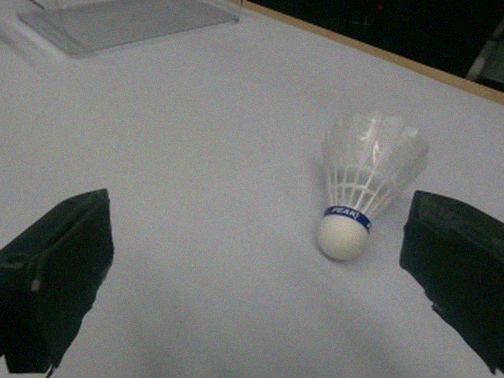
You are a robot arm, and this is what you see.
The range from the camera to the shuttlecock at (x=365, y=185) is 19 centimeters.
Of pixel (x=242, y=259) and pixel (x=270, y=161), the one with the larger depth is pixel (x=270, y=161).
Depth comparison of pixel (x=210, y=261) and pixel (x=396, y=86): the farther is pixel (x=396, y=86).
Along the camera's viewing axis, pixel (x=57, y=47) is 34 centimeters out.
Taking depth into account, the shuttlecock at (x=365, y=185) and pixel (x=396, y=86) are 24 centimeters apart.
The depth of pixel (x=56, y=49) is 34 centimeters.
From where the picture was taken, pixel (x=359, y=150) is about 20 centimeters away.
